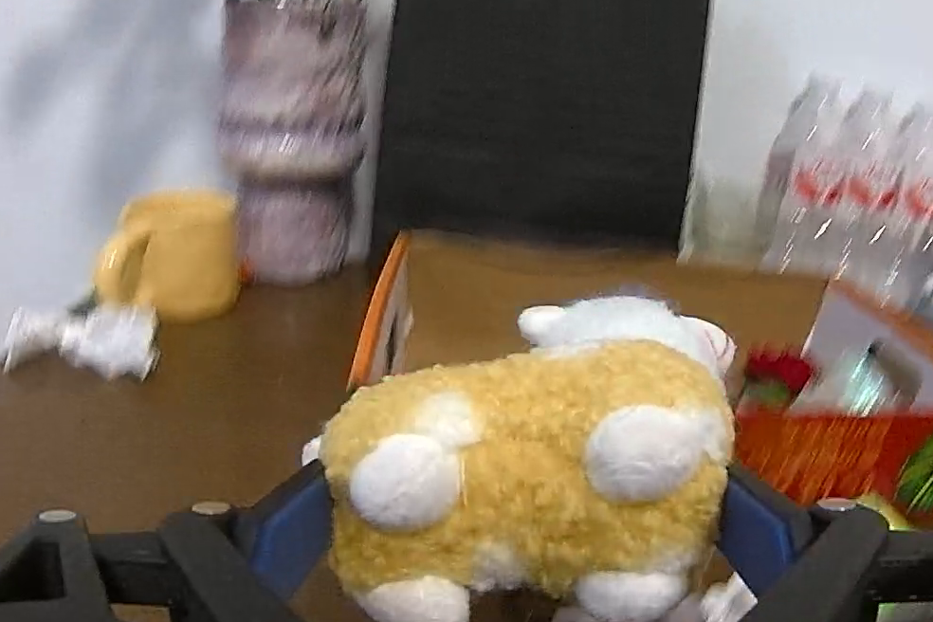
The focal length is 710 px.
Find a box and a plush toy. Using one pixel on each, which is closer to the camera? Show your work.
Box: pixel (448, 297), depth ≈ 49.6 cm
Plush toy: pixel (564, 467), depth ≈ 13.4 cm
Compare the depths: 13.4 < 49.6
Closer to the camera: plush toy
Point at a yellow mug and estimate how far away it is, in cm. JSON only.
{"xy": [169, 258], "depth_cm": 47.1}
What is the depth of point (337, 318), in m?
0.53
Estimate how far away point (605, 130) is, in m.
0.55
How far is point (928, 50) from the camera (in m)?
0.64
